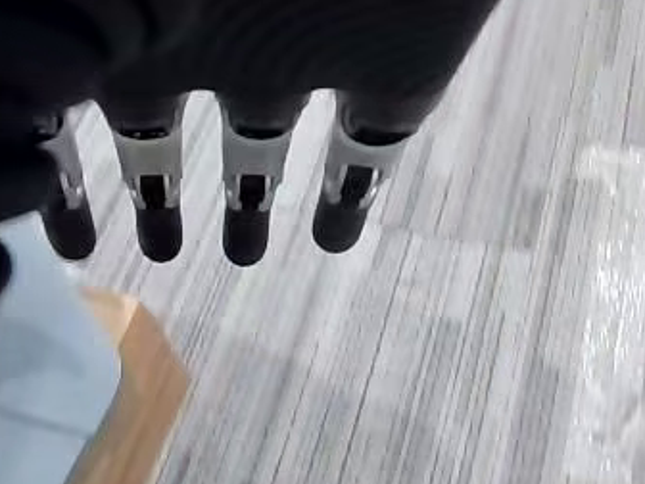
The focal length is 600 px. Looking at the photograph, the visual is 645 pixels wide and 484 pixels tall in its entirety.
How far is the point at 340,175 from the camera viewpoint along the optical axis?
188 mm

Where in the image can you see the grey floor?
(565, 306)

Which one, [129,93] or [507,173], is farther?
[507,173]

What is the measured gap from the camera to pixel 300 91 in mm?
90

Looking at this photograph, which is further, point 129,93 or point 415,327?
point 415,327

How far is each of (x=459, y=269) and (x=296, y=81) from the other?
0.597 meters

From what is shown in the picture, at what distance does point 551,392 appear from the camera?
599 millimetres

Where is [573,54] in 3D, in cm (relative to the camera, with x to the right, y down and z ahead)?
(26.4, -19.9, 77.1)

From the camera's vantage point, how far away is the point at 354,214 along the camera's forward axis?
221 mm

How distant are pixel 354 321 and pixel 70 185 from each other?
1.732 feet

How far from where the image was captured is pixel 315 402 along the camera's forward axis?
1.999 ft

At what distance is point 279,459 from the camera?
583 mm

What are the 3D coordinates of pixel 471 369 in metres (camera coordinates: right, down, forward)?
(0.139, 0.124, 0.615)

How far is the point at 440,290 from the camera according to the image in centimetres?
65.6

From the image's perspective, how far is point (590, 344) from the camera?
2.027ft

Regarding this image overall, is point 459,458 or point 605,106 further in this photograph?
point 605,106

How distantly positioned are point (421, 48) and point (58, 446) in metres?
0.421

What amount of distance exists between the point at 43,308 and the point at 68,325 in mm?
36
